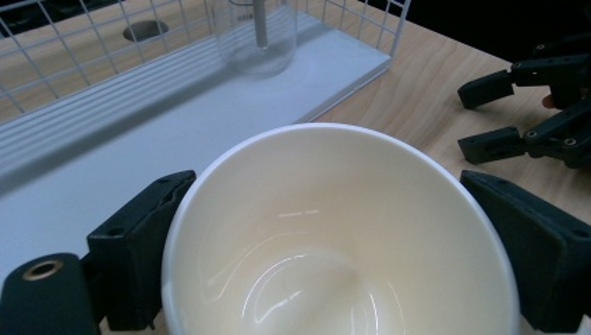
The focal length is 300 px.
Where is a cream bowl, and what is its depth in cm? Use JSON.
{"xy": [333, 240], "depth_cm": 12.3}
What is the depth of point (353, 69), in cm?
29.2
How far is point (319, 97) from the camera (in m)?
0.26
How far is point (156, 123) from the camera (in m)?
0.24
